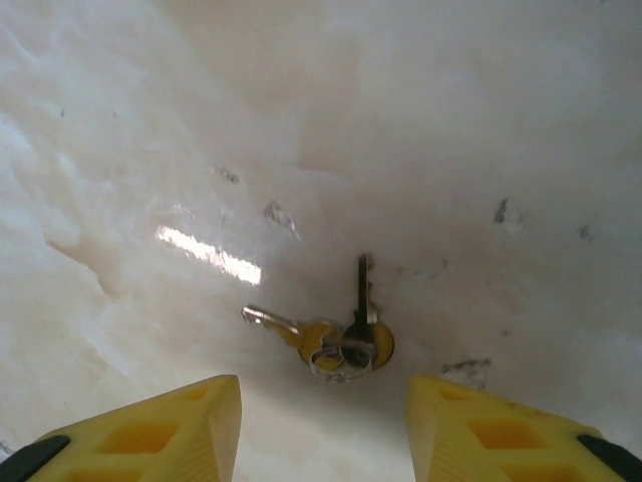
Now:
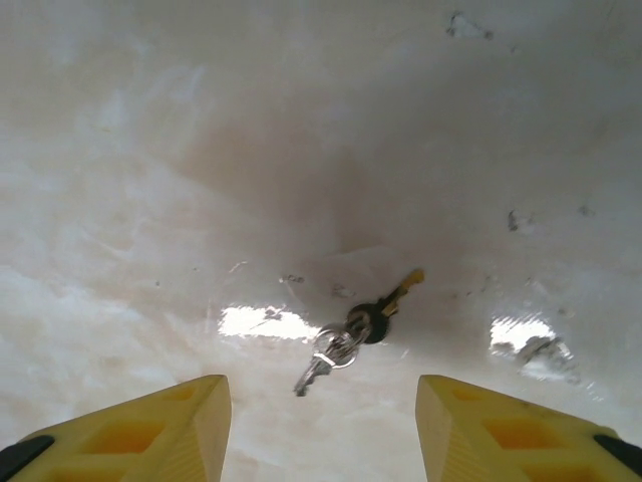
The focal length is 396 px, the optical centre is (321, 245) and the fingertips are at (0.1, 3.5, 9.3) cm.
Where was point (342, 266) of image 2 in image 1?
[288, 183]
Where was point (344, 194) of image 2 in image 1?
[328, 97]
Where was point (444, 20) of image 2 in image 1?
out of view
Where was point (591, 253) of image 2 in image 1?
[567, 283]
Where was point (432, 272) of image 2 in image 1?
[387, 234]
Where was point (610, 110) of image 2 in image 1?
out of view
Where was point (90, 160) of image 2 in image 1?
out of view
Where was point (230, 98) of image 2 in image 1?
out of view
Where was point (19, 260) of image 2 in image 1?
out of view
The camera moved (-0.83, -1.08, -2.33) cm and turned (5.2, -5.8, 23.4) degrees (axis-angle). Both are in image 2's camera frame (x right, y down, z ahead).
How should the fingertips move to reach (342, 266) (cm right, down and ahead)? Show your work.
Match in image 1: (288, 183)
Lens distortion: small
Without the rotation = (288, 183) rotated by (-5.2, 5.8, -23.4) degrees = (313, 229)
Disparity in y = 229 − 266 = -37 px
Pixels from centre = 229 − 245 = -16 px
Depth = (focal length × move down − pixels from centre × move ahead) ÷ disparity = (396 × (-1.08) − (-16) × (-2.33)) ÷ (-37) = (-427.68 − 37.28) ÷ (-37) = -464.96 ÷ (-37) = 12.6 cm
Right of the camera = (x − centre x) × depth ÷ focal length = (342 − 321) × 12.6 ÷ 396 = 0.7 cm
Down from the camera = (y − centre y) × depth ÷ focal length = (266 − 245) × 12.6 ÷ 396 = 0.7 cm
From the fingertips = (right, down, depth) − fingertips = (0.7, 0.7, 12.6) − (0.1, 3.5, 9.3) = (0.6, -2.8, 3.3) cm
Is that point where the fingertips would close? no
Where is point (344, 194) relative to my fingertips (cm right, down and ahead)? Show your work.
Match in image 1: (328, 97)
Lens distortion: small
Without the rotation = (328, 97) rotated by (-5.2, 5.8, -23.4) degrees = (316, 137)
Disparity in y = 137 − 194 = -57 px
Pixels from centre = 137 − 245 = -108 px
Depth = (focal length × move down − pixels from centre × move ahead) ÷ disparity = (396 × (-1.08) − (-108) × (-2.33)) ÷ (-57) = (-427.68 − 251.64) ÷ (-57) = -679.32 ÷ (-57) = 11.9 cm
Right of the camera = (x − centre x) × depth ÷ focal length = (344 − 321) × 11.9 ÷ 396 = 0.7 cm
Down from the camera = (y − centre y) × depth ÷ focal length = (194 − 245) × 11.9 ÷ 396 = -1.5 cm
From the fingertips = (right, down, depth) − fingertips = (0.7, -1.5, 11.9) − (0.1, 3.5, 9.3) = (0.6, -5.0, 2.6) cm
Is that point where the fingertips would close? no
